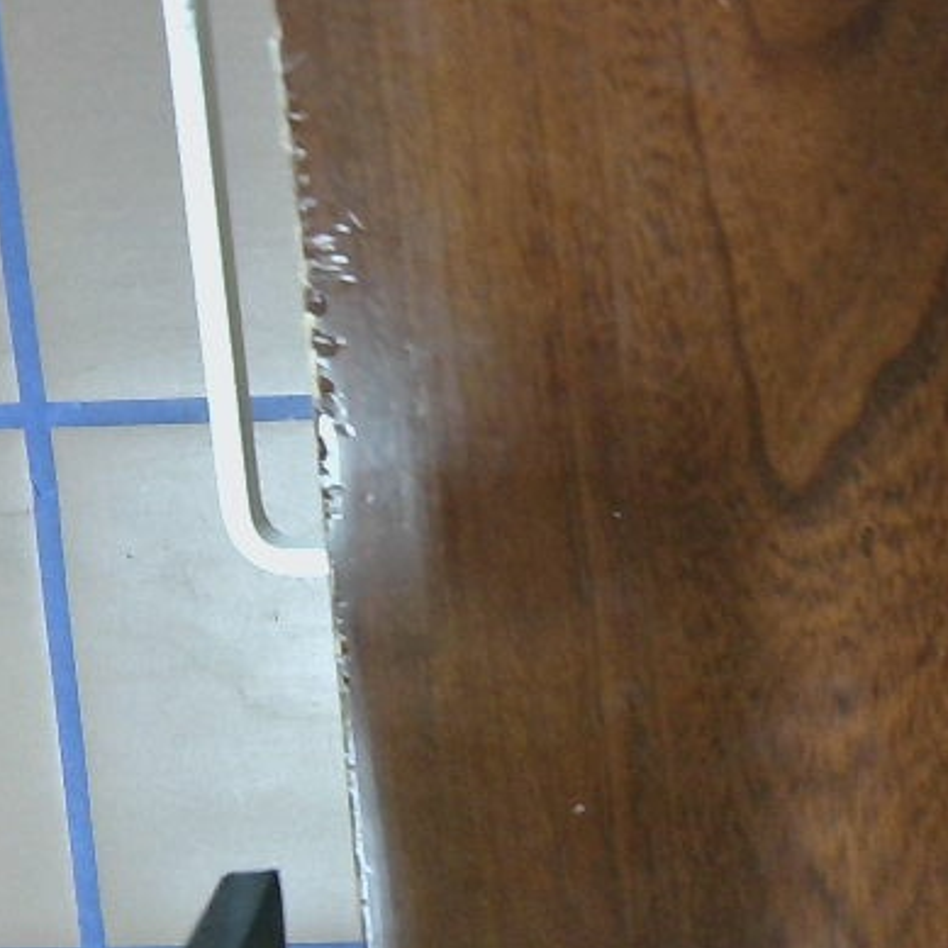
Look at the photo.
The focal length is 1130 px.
The TCP must translate sideways to align with the metal handle, by 8.3 centimetres to the left.
Looking through the camera, the metal handle is about 29.4 centimetres away.
In the eye-in-hand camera, the up/down gap between the gripper's aim and the metal handle is 2.7 centimetres up.
